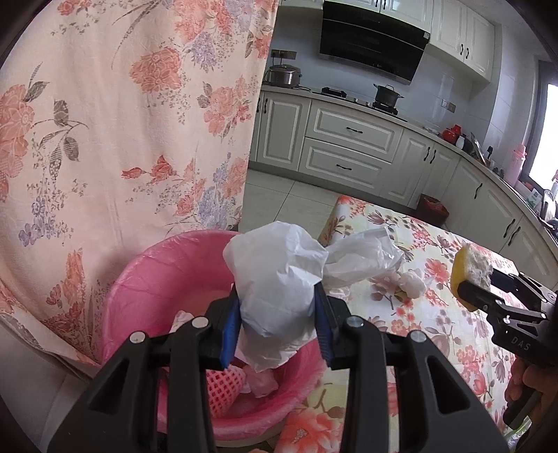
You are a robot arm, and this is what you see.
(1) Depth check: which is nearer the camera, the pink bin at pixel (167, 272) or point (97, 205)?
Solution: point (97, 205)
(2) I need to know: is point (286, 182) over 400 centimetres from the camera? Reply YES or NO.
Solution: NO
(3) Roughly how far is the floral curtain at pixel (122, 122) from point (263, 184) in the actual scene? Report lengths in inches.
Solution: 61.8 inches
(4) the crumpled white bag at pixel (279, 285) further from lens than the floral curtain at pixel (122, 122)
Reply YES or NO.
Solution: NO
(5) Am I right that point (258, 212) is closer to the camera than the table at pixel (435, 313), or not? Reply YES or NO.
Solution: NO
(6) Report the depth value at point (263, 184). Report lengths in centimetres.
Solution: 174.1 centimetres
